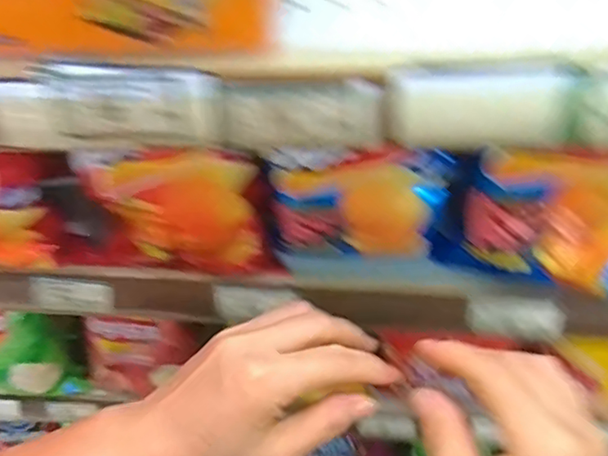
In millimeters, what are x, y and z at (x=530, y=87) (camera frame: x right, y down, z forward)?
(104, -64, 278)

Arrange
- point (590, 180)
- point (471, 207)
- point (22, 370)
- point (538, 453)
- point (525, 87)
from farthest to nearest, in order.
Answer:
point (22, 370) → point (471, 207) → point (590, 180) → point (525, 87) → point (538, 453)

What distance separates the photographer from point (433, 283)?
0.442 meters

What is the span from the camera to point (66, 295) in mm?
485

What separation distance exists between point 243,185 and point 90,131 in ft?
0.408

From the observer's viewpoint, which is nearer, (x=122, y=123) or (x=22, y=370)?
(x=122, y=123)

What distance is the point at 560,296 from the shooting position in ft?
1.343

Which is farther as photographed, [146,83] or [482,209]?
[482,209]

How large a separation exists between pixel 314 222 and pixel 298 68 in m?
0.151

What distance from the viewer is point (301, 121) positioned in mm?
296

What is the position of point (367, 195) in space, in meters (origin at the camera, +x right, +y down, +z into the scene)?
(0.041, -0.021, 0.395)

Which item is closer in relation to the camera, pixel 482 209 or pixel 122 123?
pixel 122 123

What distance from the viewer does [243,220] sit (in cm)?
42.4

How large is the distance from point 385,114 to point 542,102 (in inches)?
2.83

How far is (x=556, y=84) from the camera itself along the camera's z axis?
276mm

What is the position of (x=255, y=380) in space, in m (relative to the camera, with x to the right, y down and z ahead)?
(-0.022, 0.070, 0.278)

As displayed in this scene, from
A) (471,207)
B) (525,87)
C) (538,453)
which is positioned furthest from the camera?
(471,207)

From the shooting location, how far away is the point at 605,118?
0.910 feet

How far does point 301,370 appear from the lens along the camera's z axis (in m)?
0.285

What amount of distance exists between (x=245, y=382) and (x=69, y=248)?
0.783 ft

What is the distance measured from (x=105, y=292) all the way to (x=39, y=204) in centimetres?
11.2

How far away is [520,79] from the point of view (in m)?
0.278

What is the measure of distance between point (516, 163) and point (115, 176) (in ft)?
0.828
